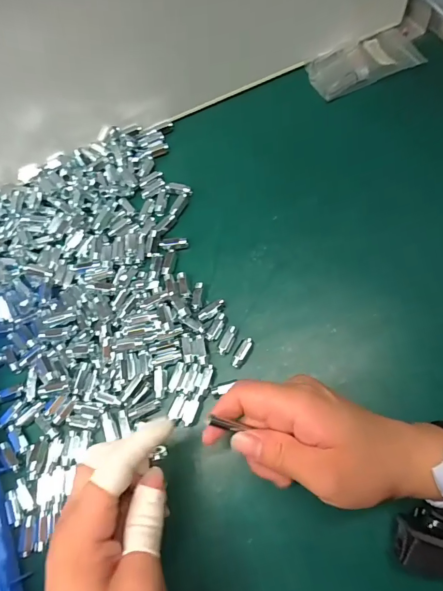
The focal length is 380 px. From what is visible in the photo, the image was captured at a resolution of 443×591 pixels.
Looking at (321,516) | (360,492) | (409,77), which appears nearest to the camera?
(360,492)

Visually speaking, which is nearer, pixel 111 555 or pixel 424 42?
pixel 111 555

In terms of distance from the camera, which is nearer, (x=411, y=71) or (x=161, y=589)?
(x=161, y=589)

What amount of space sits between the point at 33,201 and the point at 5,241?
0.052 m

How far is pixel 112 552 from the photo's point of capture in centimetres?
21.2

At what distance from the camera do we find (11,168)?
0.414m

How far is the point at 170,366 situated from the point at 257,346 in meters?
0.080

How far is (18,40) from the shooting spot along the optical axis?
354 mm

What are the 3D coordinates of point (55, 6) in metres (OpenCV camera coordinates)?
(-0.156, -0.271, 0.355)

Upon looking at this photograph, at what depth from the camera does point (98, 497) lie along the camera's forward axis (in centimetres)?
21.8

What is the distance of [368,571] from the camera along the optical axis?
26.7cm

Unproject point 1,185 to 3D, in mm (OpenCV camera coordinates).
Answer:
(-247, -123, 424)

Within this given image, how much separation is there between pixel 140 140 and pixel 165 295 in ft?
0.657

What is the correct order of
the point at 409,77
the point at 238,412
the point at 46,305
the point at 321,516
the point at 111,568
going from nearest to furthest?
1. the point at 111,568
2. the point at 238,412
3. the point at 321,516
4. the point at 46,305
5. the point at 409,77

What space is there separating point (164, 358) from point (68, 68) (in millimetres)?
311

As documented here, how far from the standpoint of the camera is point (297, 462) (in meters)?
0.236

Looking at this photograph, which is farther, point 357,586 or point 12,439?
point 12,439

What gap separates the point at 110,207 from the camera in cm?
40.5

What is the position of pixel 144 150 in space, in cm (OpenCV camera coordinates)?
(-8.7, -16.4, 42.9)

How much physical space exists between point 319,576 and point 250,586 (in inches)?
2.04

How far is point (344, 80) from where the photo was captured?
0.430m

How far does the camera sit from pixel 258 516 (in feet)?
0.969

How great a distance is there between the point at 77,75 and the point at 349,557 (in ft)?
1.632
